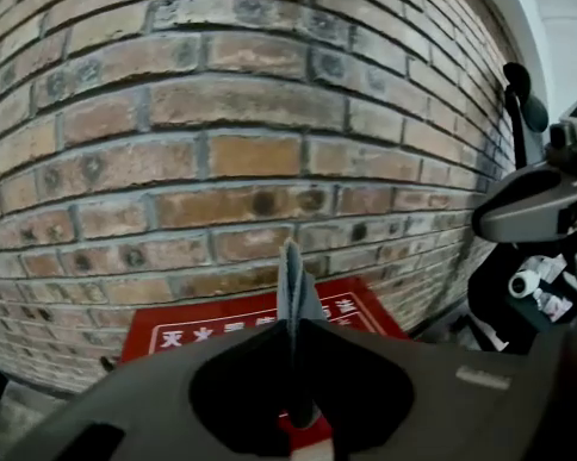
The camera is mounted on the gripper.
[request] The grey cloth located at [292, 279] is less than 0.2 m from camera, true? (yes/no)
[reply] Yes.
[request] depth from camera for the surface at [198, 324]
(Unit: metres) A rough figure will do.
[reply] 0.20 m, roughly.
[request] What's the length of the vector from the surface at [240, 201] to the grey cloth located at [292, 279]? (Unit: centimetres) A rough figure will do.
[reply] I get 14 cm.
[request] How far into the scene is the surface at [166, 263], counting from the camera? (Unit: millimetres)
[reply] Around 217 mm.
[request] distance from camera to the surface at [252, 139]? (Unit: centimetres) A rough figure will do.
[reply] 19 cm, roughly.
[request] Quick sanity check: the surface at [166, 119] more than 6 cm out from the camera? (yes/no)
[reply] Yes.
